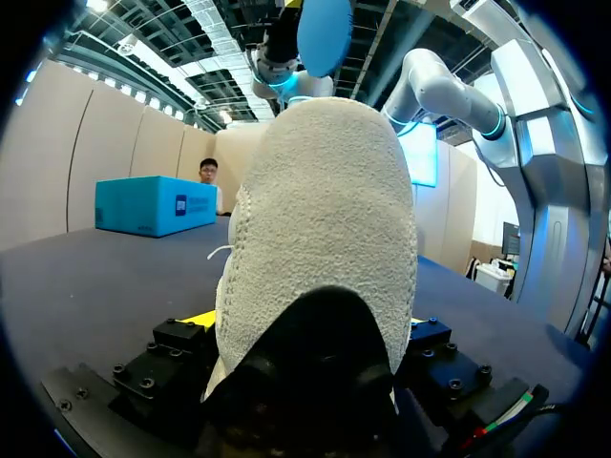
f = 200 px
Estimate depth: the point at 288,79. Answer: The depth is 36.9 centimetres.
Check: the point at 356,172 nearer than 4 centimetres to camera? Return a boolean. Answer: False
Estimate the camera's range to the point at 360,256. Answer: The camera is 6.5 centimetres from the point at 360,256.
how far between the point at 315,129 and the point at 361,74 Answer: Around 450.2 centimetres.
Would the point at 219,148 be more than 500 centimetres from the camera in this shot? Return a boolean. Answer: False
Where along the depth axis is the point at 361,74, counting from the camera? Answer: I'd estimate 303.2 centimetres.
